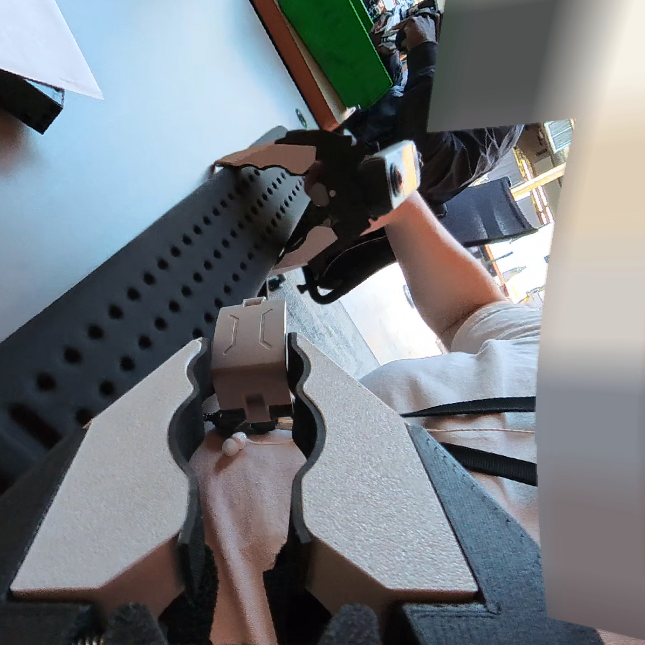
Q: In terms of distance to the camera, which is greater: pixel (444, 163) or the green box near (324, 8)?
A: pixel (444, 163)
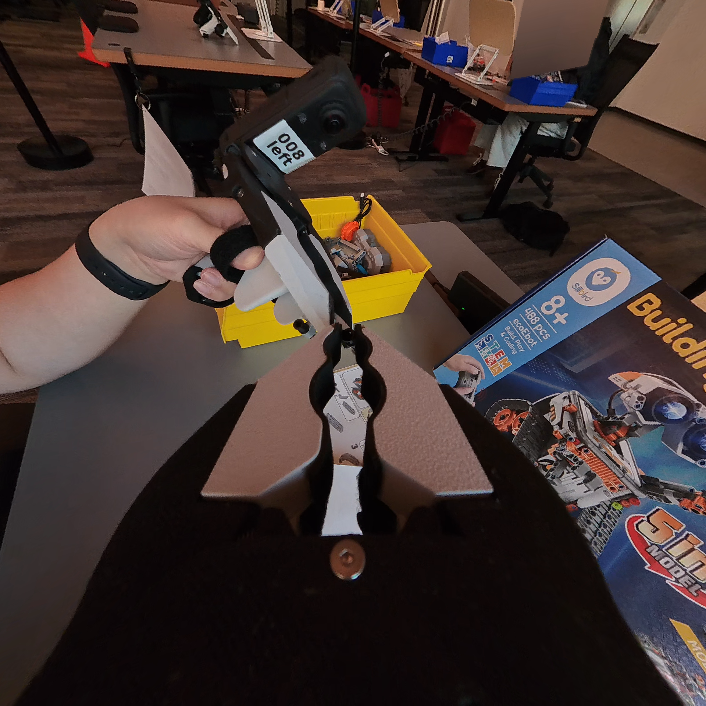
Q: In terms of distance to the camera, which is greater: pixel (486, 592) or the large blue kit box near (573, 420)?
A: the large blue kit box near (573, 420)
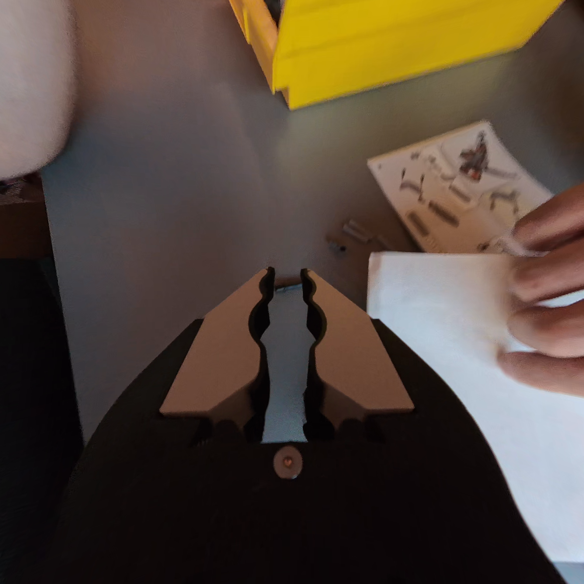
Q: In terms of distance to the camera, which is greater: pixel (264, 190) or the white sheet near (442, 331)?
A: pixel (264, 190)
